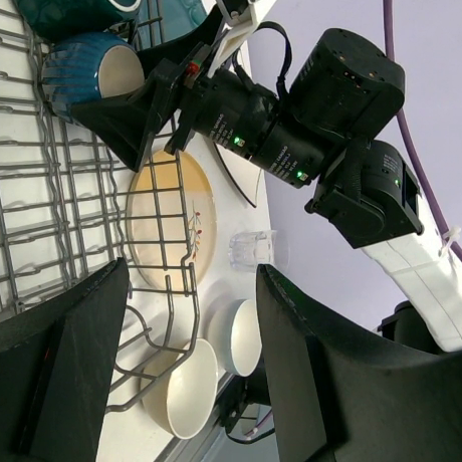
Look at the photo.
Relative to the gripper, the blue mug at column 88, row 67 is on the left.
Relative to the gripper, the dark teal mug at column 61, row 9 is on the left.
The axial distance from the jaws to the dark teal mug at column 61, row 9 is 0.282 m.
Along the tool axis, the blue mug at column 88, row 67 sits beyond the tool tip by 0.225 m.
